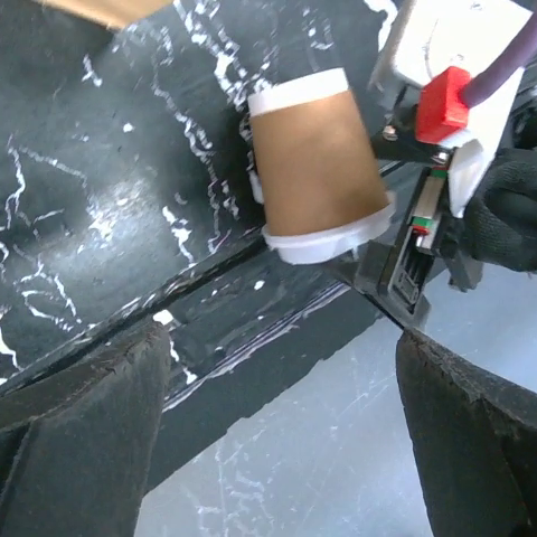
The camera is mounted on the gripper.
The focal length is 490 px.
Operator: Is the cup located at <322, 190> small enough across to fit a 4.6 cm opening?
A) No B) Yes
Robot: A
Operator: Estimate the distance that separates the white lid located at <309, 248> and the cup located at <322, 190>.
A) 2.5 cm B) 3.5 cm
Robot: B
